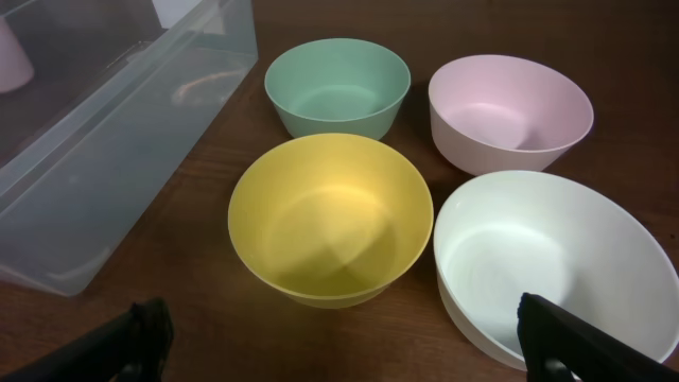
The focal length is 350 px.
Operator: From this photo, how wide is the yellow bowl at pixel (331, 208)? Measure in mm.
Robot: 119 millimetres
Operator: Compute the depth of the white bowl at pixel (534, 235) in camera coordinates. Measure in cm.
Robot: 23.7 centimetres
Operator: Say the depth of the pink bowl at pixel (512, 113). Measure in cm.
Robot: 31.3 centimetres
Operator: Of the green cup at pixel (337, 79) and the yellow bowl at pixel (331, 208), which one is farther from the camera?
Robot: the green cup
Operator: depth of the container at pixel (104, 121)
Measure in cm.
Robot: 20.8 centimetres
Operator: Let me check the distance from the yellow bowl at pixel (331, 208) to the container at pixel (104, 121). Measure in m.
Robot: 0.157 metres
